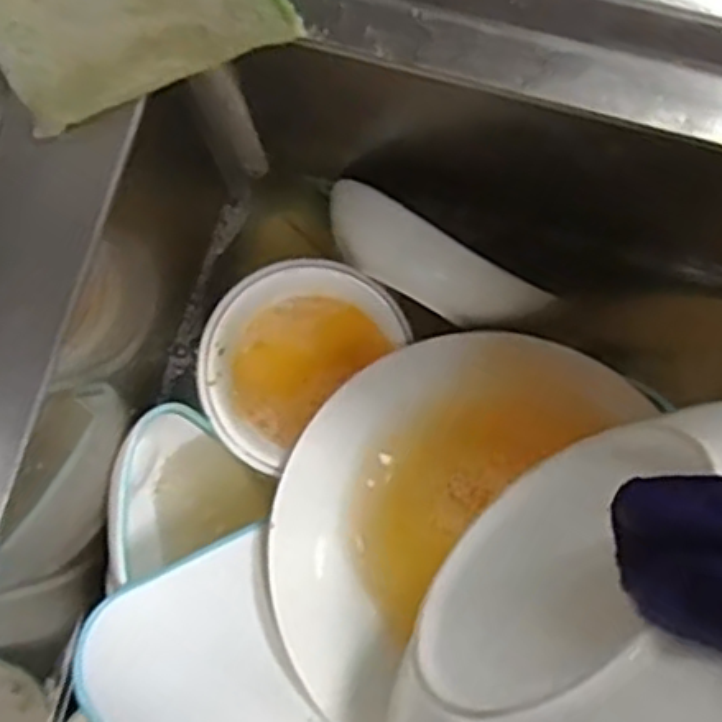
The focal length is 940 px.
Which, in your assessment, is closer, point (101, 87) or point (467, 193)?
point (101, 87)

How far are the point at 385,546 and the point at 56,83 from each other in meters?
0.28

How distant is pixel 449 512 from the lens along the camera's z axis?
1.621 ft

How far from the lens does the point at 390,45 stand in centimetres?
36.0

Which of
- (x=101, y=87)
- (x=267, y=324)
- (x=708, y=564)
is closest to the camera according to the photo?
(x=708, y=564)

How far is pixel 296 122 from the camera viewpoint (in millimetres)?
521

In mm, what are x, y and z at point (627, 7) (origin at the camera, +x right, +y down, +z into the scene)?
(102, -135, 353)

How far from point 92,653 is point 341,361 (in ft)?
0.63

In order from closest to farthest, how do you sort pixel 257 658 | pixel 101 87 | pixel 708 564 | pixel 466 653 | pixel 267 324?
pixel 708 564 < pixel 101 87 < pixel 466 653 < pixel 257 658 < pixel 267 324

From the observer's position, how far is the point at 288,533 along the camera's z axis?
47.8 cm

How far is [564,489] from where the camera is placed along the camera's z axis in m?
0.41

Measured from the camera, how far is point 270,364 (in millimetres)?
511

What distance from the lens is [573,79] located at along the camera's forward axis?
0.36 m

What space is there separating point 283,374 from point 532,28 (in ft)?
0.76

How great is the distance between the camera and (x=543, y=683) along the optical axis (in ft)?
1.19

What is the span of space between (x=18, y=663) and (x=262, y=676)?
0.463 feet

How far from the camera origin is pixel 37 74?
0.35m

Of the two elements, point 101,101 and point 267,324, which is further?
point 267,324

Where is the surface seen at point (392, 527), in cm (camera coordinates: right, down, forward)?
(1.6, 8.6, 49.1)

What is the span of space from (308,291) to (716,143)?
9.10 inches

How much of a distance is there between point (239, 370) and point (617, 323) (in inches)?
8.25

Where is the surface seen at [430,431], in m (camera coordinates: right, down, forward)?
(0.037, 0.037, 0.499)

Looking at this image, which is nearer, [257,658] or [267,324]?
[257,658]
